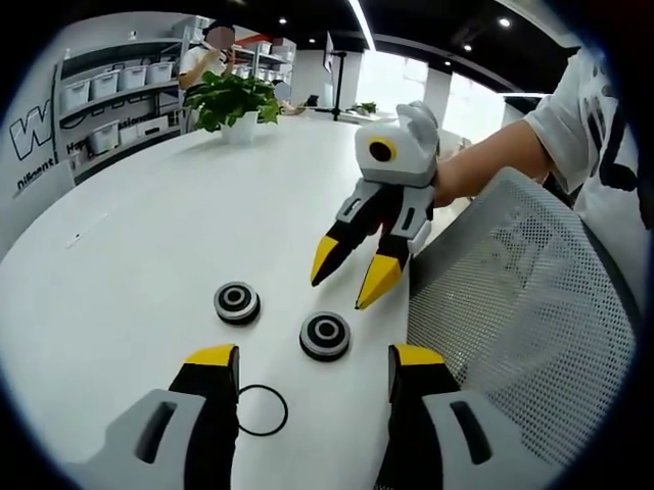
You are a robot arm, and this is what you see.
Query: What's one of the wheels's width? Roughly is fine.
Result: 4 cm.
